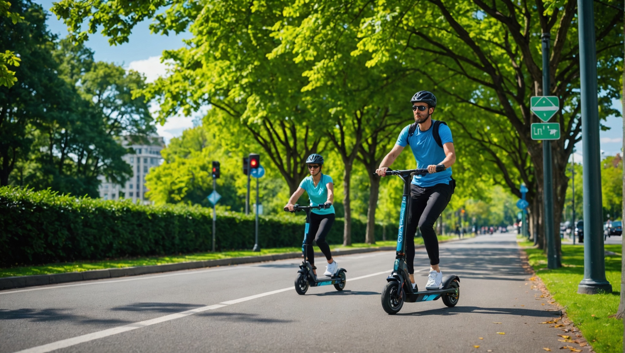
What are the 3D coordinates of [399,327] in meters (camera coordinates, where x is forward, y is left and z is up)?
(5.40, -0.79, -1.38)

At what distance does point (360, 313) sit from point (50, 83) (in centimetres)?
3149

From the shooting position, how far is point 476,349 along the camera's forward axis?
14.9 feet

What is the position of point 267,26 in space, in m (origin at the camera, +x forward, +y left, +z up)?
(19.78, 1.53, 5.05)

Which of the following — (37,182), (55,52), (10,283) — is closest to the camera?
(10,283)

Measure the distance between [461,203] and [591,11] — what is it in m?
52.3

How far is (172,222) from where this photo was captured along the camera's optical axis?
58.4ft

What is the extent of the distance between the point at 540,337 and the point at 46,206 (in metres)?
10.7

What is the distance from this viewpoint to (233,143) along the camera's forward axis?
2983 centimetres

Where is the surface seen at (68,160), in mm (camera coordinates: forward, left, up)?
(39250, 16304, 1094)

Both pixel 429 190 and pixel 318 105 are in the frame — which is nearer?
pixel 429 190

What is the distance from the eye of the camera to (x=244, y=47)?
18.8 metres

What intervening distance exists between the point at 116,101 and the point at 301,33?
1383 inches

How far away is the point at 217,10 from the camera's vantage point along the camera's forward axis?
571 inches

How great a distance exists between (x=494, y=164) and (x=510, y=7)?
21681mm

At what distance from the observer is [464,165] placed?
107 ft

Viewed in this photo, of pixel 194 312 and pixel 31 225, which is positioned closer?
pixel 194 312

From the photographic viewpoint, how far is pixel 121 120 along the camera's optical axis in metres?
45.7

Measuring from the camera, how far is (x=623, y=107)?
557 cm

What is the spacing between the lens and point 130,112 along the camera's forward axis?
45562mm

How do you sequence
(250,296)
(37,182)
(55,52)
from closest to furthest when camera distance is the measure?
(250,296), (37,182), (55,52)

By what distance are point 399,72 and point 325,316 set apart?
13302 mm
